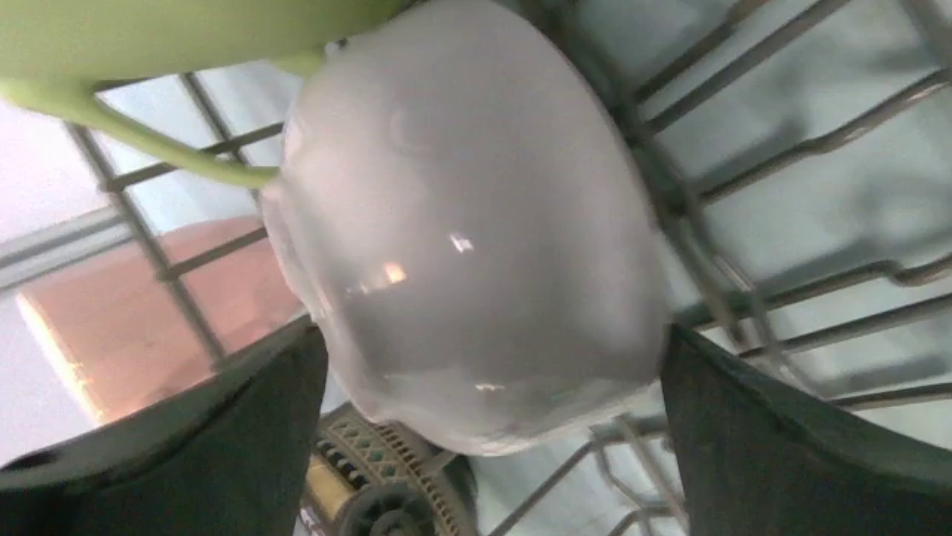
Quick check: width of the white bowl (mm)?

71 millimeters

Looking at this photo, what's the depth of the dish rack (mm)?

157 millimeters

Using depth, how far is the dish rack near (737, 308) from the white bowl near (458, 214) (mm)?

80 millimeters

